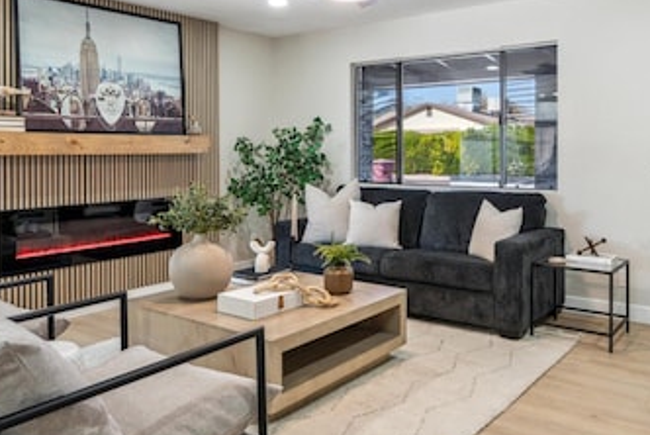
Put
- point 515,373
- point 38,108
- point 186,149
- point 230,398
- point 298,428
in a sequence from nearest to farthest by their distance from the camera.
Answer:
point 230,398, point 298,428, point 515,373, point 38,108, point 186,149

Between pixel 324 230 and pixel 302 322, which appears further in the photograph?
pixel 324 230

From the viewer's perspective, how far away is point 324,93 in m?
6.15

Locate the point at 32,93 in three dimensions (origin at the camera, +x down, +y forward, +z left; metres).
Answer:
(-0.93, 4.49, 2.16)

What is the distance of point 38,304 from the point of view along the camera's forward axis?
15.4 ft

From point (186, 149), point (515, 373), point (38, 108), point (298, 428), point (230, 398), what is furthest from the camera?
point (186, 149)

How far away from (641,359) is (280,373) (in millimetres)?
2273

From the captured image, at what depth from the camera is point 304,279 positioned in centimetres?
381

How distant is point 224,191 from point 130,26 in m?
1.85

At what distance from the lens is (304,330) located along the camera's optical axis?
115 inches

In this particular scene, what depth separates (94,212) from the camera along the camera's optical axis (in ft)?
16.6

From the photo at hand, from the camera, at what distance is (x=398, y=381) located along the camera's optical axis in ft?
11.2

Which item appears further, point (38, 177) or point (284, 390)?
point (38, 177)

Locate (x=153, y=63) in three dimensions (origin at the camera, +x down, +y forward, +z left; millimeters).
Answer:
(-1364, 5276, 1502)

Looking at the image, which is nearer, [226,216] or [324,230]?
[226,216]

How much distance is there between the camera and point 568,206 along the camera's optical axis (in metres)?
4.70

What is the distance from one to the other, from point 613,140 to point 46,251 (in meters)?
4.39

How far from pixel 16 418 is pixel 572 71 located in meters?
4.39

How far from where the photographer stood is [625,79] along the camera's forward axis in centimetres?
432

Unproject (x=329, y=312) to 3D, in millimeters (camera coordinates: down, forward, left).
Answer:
(479, 3195, -30)

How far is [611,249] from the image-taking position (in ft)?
14.8

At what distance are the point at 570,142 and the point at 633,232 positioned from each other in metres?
0.81

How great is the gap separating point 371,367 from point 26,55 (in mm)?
3324
